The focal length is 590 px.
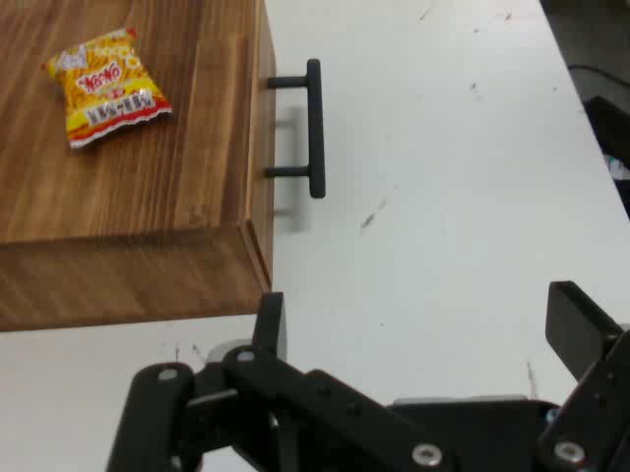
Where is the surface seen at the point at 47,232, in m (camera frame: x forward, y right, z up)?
(0.431, -0.192, 0.002)

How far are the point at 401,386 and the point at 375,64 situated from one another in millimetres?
399

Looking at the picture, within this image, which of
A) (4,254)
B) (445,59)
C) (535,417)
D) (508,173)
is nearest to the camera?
(535,417)

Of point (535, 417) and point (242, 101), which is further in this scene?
point (242, 101)

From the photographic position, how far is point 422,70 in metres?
0.694

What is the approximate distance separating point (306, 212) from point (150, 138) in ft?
0.569

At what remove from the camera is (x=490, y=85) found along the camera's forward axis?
0.669 m

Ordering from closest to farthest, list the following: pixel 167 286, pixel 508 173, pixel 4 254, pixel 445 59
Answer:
pixel 4 254 → pixel 167 286 → pixel 508 173 → pixel 445 59

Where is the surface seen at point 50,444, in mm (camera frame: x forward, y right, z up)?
(471, -207, -165)

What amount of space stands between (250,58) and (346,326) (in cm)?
25.1

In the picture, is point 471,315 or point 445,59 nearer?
point 471,315

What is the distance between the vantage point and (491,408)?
11.6 centimetres

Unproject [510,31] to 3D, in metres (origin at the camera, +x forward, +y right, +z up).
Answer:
(0.719, 0.233, 0.244)

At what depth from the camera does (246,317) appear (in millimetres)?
522

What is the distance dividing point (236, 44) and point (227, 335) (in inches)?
10.27

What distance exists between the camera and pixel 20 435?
478 mm

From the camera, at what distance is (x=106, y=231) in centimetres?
42.8

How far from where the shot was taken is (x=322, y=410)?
111 mm

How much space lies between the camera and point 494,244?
0.546 m

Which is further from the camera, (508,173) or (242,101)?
(508,173)

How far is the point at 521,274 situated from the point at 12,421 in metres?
0.442

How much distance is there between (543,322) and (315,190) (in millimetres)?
221

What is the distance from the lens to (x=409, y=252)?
549mm
